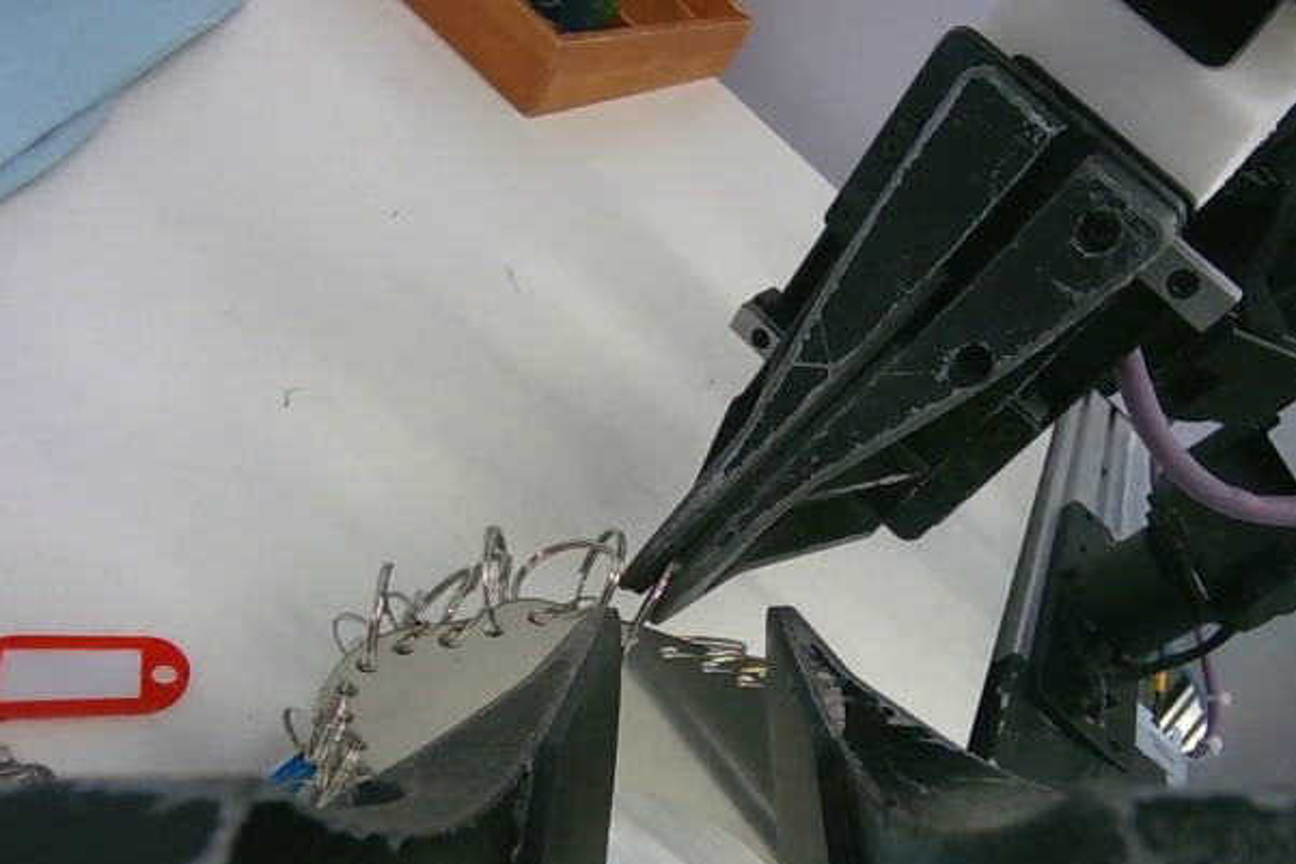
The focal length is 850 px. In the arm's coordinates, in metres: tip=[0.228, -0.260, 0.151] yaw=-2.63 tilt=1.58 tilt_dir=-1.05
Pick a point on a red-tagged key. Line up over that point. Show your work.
Red-tagged key: at (54, 677)
Where the gripper would land: (455, 857)
Offset right in the image: about -0.112 m
Offset up in the image: about 0.026 m
Image right, in the arm's axes = (cos(yaw), sin(yaw)) = (cos(-2.63), sin(-2.63)) = (-0.872, -0.490)
Image up, in the arm's axes = (-sin(yaw), cos(yaw)) = (0.490, -0.872)
Move = offset right * image right + offset up * image up = -0.112 * (-0.872, -0.490) + 0.026 * (0.490, -0.872) = (0.110, 0.032) m
Target = tip + move = (0.228, -0.260) + (0.110, 0.032) = (0.338, -0.228) m
Length of the move = sqrt(0.110^2 + 0.032^2) = 0.115 m
Lined up before the move (within 0.02 m)? 0.115 >= 0.02, so no
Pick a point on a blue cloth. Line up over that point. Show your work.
Blue cloth: at (70, 52)
Where the gripper would land: (455, 857)
Offset right in the image: about -0.202 m
Offset up in the image: about 0.252 m
Image right, in the arm's axes = (cos(yaw), sin(yaw)) = (cos(-2.63), sin(-2.63)) = (-0.872, -0.490)
Image up, in the arm's axes = (-sin(yaw), cos(yaw)) = (0.490, -0.872)
Move = offset right * image right + offset up * image up = -0.202 * (-0.872, -0.490) + 0.252 * (0.490, -0.872) = (0.300, -0.121) m
Target = tip + move = (0.228, -0.260) + (0.300, -0.121) = (0.528, -0.381) m
Length of the move = sqrt(0.300^2 + (-0.121)^2) = 0.323 m
Lined up before the move (within 0.02 m)? 0.323 >= 0.02, so no
